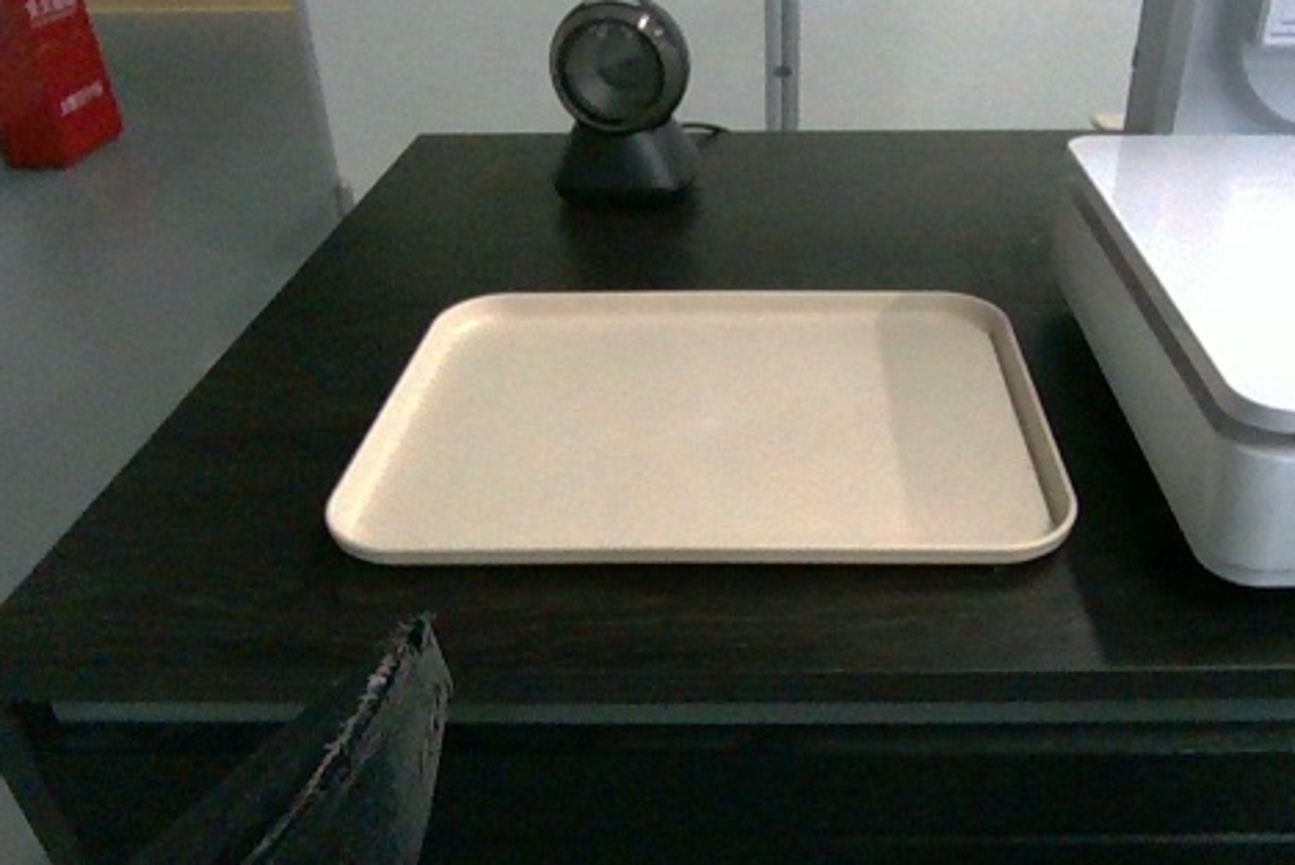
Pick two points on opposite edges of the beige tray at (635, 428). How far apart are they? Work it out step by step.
Physical size ≈ 30.0 cm
Endpoints: (374, 428), (1045, 428)
Apparent size = 1045 − 374 = 671 px
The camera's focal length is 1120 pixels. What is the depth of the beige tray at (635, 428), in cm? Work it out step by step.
Depth = focal length × physical size ÷ apparent size = 1120 × 30.0 ÷ 671 = 50.1 cm
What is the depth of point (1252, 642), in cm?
39.3
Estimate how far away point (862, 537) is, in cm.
44.3
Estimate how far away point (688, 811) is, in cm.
40.7
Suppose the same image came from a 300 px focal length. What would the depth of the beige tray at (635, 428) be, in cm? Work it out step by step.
Depth = focal length × physical size ÷ apparent size = 300 × 30.0 ÷ 671 = 13.4 cm
